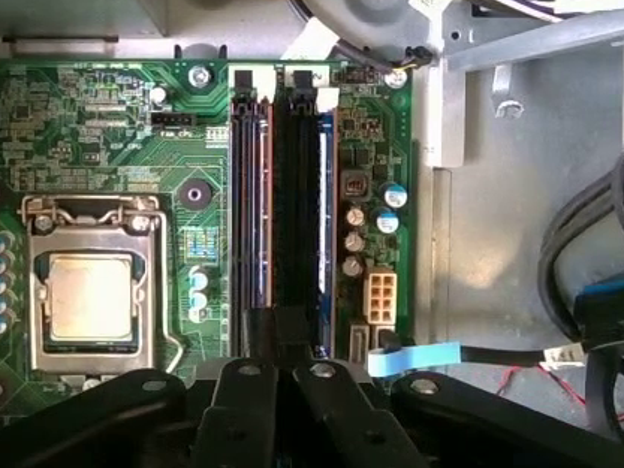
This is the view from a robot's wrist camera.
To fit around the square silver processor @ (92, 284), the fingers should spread 30 mm.
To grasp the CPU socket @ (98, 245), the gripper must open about 47 mm.
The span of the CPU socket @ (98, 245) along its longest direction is 67 mm.
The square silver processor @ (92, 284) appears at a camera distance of 216 mm.
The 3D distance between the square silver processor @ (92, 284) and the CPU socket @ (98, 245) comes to 14 mm.
